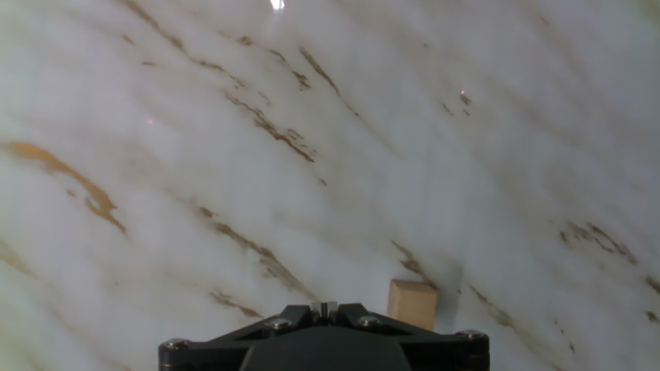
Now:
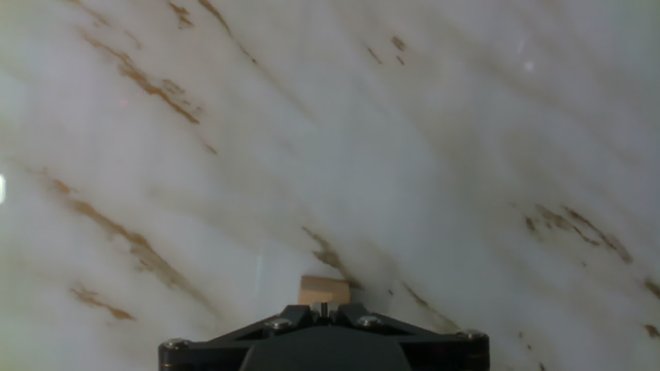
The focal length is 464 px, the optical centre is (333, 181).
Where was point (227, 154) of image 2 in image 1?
[335, 185]
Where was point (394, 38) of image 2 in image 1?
[462, 96]
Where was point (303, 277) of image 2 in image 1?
[392, 281]
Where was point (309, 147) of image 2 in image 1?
[398, 180]
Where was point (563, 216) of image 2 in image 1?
[587, 230]
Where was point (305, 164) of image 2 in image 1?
[394, 193]
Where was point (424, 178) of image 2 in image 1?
[484, 203]
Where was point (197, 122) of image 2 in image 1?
[312, 160]
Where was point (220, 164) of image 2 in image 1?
[329, 193]
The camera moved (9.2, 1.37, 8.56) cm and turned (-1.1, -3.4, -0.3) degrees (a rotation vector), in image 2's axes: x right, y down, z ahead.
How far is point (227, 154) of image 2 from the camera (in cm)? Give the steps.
In image 1: (335, 185)
Lens distortion: small
With the camera's turn undone = (335, 185) rotated by (1.1, 3.4, 0.3) degrees = (363, 176)
Shift in x = 363 - 227 = 136 px
Pixels from centre = 363 - 333 = 30 px
Depth = (focal length · move right - pixels from centre · move ahead) / shift = (464 · 9.2 - 30 · 8.56) / 136 = (4268.8 - 256.8) / 136 = 4012 / 136 = 29.5 cm
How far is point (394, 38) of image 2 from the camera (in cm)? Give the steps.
In image 1: (462, 96)
Lens distortion: small
With the camera's turn undone = (462, 96) rotated by (1.1, 3.4, 0.3) degrees = (493, 86)
Shift in x = 493 - 394 = 99 px
Pixels from centre = 493 - 333 = 160 px
Depth = (focal length · move right - pixels from centre · move ahead) / shift = (464 · 9.2 - 160 · 8.56) / 99 = (4268.8 - 1369.6) / 99 = 2899.2 / 99 = 29.3 cm
